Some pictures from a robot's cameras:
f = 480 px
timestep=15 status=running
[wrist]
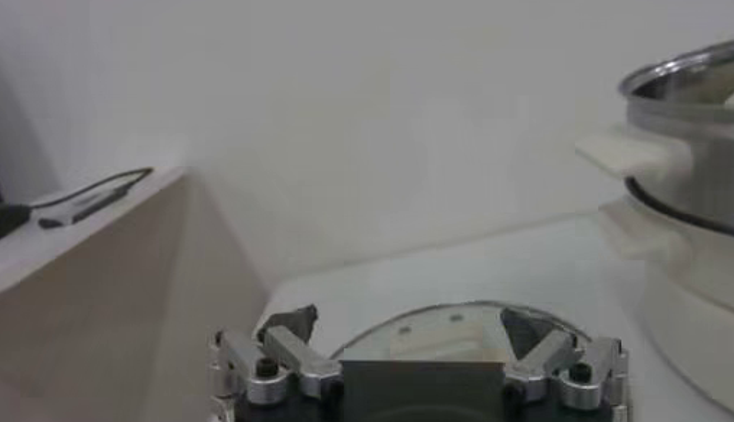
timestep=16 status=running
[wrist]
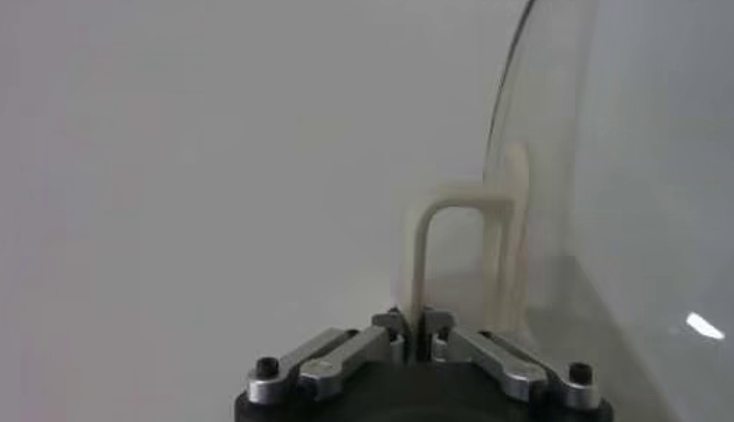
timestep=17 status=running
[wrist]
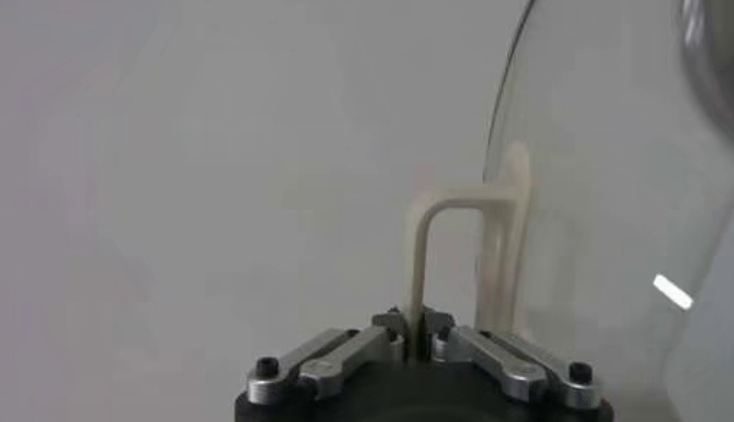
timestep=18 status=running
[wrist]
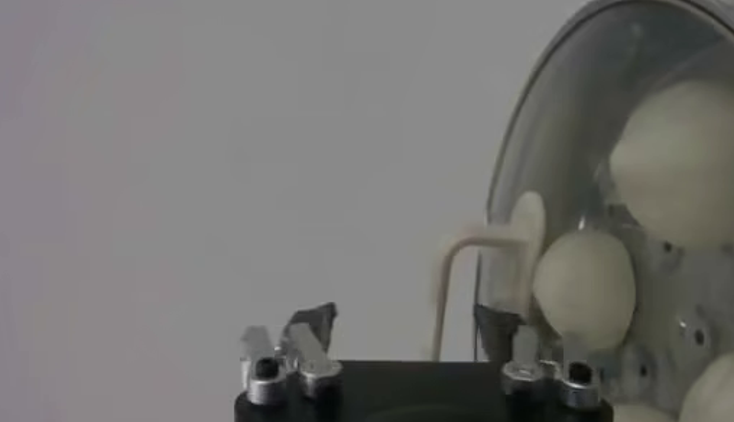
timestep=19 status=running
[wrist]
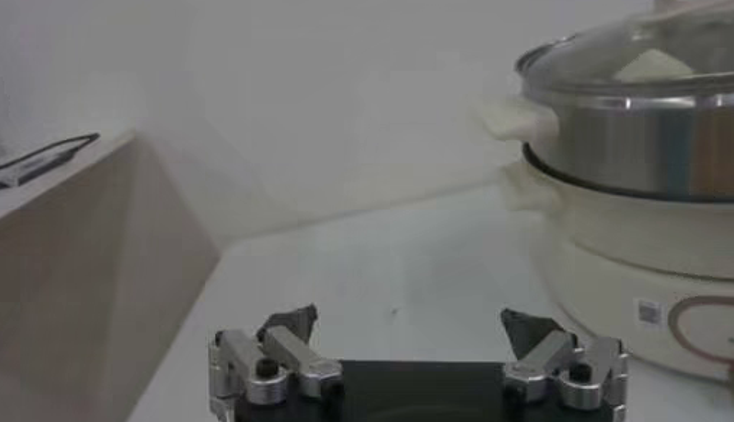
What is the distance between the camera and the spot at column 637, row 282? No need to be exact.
I'd estimate 319 millimeters.
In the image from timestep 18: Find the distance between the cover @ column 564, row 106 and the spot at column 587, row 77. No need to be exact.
Close to 24 millimeters.
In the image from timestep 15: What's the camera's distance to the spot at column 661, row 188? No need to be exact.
It's roughly 302 millimeters from the lens.
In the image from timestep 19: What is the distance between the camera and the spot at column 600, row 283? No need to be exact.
Close to 349 millimeters.
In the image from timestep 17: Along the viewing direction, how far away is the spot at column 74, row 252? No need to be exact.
Around 623 millimeters.
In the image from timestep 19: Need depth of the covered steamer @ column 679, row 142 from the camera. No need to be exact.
Close to 256 millimeters.
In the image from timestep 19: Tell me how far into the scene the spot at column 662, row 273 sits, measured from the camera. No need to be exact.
305 millimeters from the camera.
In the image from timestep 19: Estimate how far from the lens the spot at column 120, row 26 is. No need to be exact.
That's 633 millimeters.
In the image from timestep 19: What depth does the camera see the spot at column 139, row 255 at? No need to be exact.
The depth is 776 millimeters.
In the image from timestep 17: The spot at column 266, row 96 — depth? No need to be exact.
514 millimeters.
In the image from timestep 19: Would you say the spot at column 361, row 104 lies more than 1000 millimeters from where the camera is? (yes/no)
No.
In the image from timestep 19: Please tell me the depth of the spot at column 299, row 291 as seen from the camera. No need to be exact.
It's 569 millimeters away.
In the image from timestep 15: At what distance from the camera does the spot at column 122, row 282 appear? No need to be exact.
Somewhere near 746 millimeters.
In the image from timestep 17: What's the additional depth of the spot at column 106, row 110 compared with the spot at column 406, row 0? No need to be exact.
I'd say 88 millimeters.
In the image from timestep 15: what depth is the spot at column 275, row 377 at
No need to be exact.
149 millimeters from the camera.
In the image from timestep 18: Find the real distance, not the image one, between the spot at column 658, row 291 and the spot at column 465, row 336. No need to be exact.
I'd say 318 millimeters.
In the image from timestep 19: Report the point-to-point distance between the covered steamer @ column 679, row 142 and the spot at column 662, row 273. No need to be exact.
The distance is about 96 millimeters.
